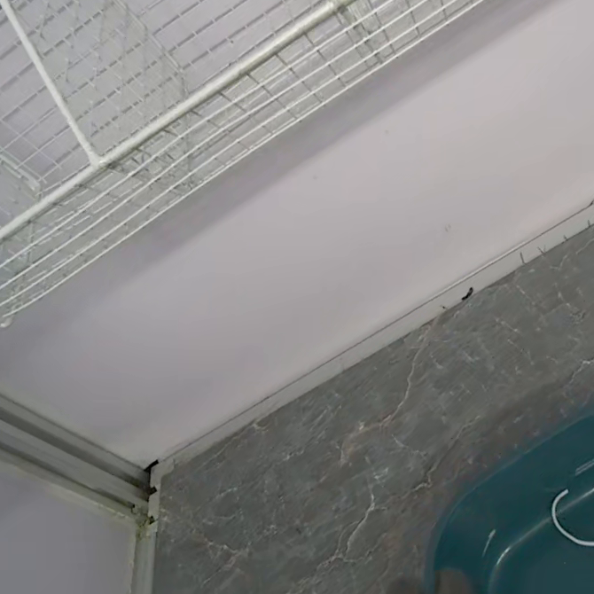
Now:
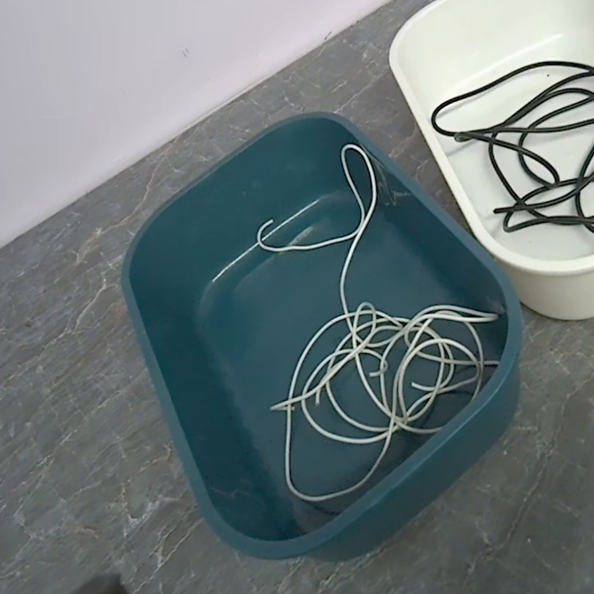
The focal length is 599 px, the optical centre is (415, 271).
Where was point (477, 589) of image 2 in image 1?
out of view
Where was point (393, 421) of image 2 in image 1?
out of view
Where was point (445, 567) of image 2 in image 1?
out of view
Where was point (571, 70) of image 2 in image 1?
out of view
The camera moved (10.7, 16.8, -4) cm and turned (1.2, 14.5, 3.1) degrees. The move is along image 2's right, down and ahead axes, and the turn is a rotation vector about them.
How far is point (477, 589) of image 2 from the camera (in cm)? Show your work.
Same point in image 1: out of view, so can't triangulate
Depth ~ 26.7 cm
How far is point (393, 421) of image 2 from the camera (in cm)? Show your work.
Same point in image 1: out of view, so can't triangulate
Depth ~ 30.8 cm
